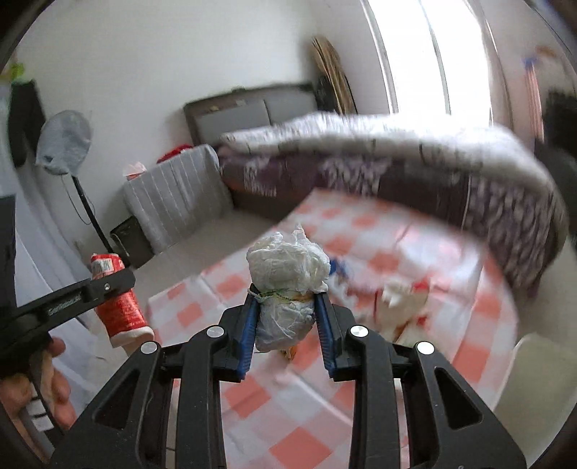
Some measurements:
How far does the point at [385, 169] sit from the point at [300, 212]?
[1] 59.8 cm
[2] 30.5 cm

2

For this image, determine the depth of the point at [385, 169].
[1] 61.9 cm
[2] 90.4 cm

1

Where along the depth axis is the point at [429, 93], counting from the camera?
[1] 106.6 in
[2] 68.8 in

2

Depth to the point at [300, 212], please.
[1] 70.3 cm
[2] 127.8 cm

1

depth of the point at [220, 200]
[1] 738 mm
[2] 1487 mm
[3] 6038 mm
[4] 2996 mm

2

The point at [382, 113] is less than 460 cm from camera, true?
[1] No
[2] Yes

2

